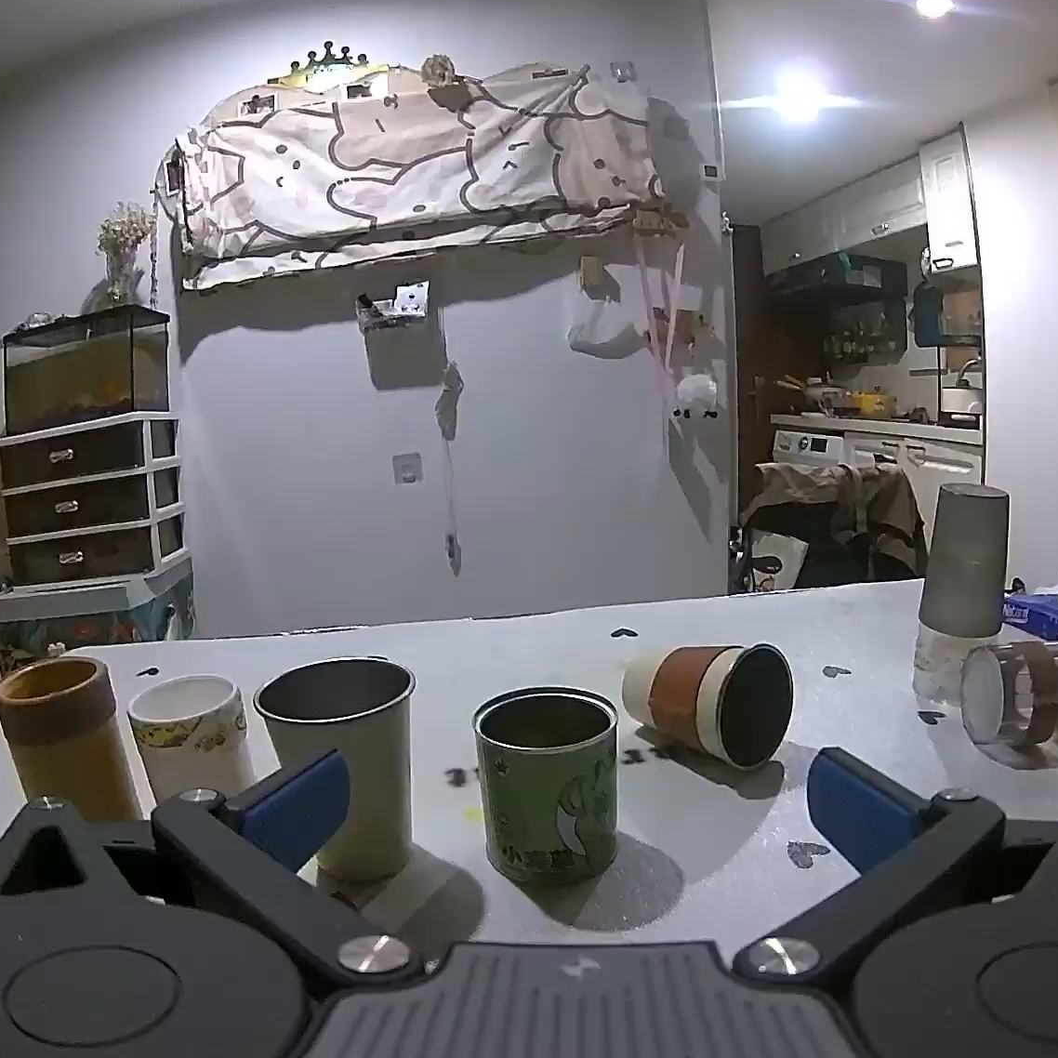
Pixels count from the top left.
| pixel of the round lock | round lock not visible |
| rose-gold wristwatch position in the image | not found |
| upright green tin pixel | (547,787) |
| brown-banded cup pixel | (710,704) |
